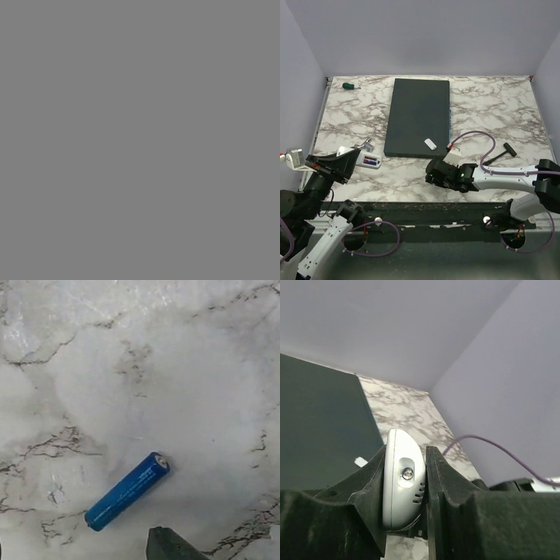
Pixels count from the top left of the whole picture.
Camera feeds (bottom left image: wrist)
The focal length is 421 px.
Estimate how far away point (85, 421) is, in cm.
17.7
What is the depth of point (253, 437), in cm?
15.2
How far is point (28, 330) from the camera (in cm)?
17.4
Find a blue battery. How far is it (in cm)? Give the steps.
Position in the image: (127, 492)
Endpoints: (88, 527), (165, 457)
Size in the image = sqrt((165 - 88)**2 + (527 - 457)**2) = 104 px
Real size ~ 4.4 cm
Distance from the camera = focal length * real size / size in the image = 421 * 4.4 / 104 = 17.8 cm
